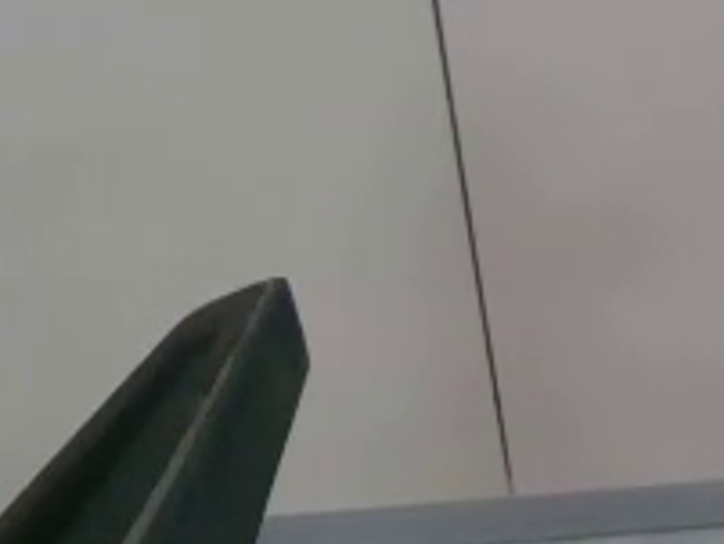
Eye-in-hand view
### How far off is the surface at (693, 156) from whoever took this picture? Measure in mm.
about 639 mm

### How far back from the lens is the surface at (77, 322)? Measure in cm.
about 74.7 cm

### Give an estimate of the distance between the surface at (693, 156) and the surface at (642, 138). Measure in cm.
about 3.1 cm

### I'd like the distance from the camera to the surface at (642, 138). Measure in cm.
about 63.6 cm

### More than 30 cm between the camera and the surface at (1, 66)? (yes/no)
yes

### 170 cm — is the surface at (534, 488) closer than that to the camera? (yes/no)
yes

